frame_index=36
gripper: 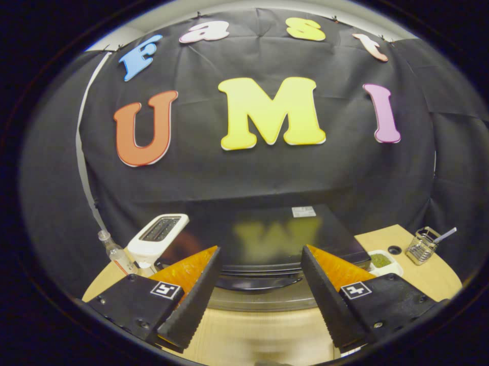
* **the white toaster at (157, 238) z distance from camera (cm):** 33.2
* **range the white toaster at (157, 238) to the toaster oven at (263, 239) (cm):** 25.8
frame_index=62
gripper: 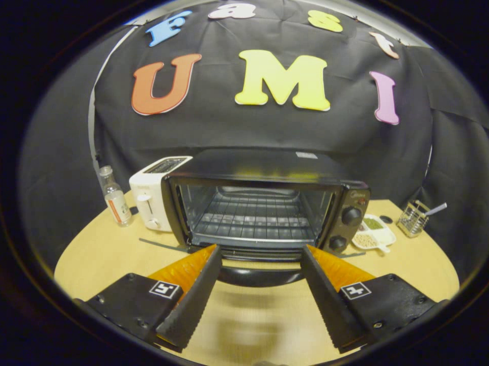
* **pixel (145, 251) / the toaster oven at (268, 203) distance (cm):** 35.6
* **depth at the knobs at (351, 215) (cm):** 21.6
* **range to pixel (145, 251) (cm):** 30.4
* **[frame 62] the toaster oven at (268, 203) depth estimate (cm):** 43.8
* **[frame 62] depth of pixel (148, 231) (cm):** 38.1
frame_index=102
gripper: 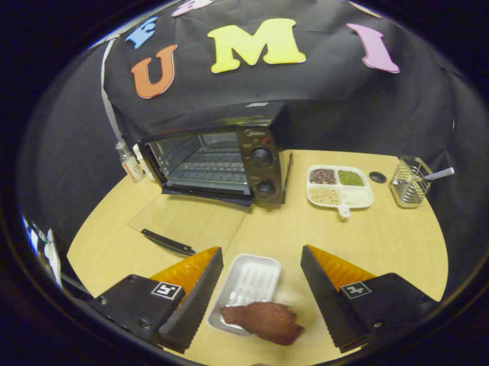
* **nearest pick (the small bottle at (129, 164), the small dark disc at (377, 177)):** small dark disc
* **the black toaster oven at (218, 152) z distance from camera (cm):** 51.6
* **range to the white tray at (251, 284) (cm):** 20.1
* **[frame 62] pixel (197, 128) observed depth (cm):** 55.4
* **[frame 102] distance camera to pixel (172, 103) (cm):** 61.4
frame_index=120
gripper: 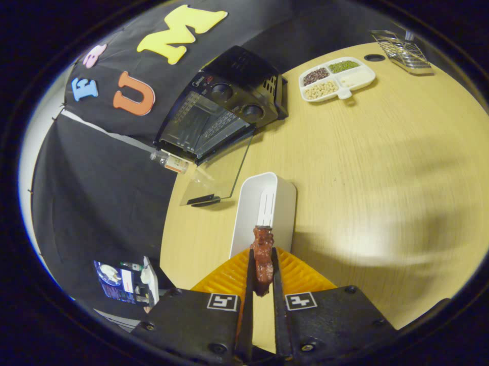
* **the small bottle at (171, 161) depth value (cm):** 69.8
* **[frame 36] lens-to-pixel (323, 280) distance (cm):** 7.6
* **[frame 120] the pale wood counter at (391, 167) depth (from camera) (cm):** 12.5
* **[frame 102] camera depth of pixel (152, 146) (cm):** 37.2
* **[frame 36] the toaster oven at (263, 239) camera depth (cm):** 25.8
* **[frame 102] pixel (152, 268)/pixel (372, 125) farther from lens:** pixel (372, 125)
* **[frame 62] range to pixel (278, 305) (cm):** 19.1
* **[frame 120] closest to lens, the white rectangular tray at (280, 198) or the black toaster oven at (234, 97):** white rectangular tray
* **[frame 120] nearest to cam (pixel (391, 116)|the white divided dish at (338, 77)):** pixel (391, 116)
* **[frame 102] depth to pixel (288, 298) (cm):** 17.2
